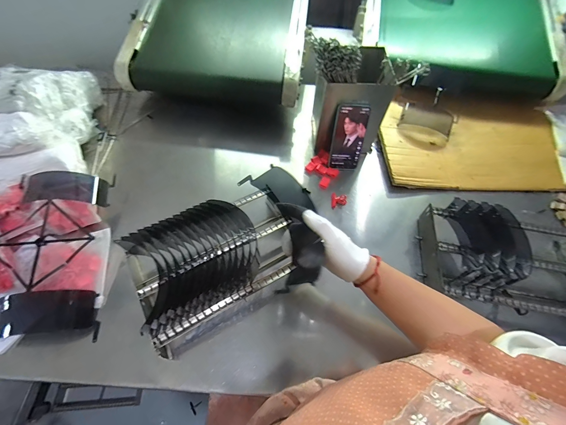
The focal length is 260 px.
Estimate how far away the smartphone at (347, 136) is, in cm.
63.6
